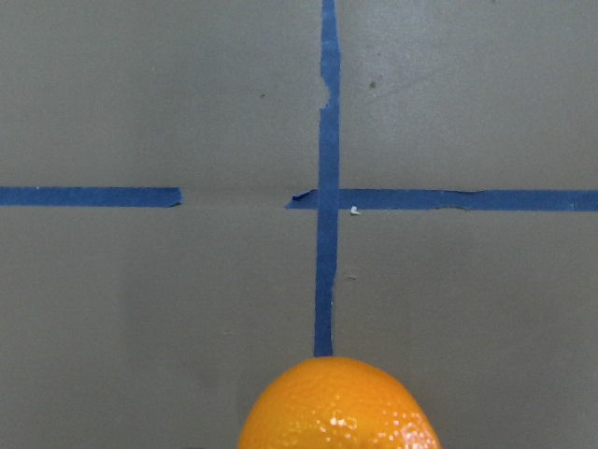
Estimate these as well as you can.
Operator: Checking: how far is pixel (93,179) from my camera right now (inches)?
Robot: 8.7 in
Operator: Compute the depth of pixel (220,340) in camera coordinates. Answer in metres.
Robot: 0.205 m
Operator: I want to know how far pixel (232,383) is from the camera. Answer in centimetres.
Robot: 20.3 cm
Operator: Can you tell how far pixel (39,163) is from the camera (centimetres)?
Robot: 22.4 cm
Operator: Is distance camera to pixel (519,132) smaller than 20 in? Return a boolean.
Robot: True
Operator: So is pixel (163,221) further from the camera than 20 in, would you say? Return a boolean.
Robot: False
